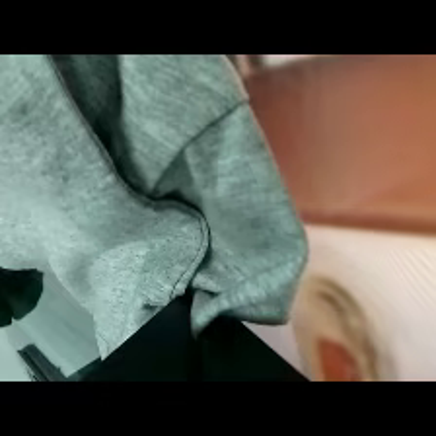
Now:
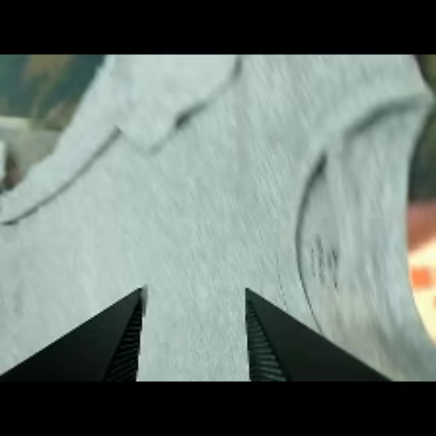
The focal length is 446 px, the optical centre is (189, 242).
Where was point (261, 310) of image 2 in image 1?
on the gripper
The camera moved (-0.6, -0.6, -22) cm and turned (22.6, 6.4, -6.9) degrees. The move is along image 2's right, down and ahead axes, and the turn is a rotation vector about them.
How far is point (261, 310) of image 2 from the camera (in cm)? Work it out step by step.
Same point in image 1: it moves with the camera, so can't triangulate
Depth by eye: about 14.4 cm
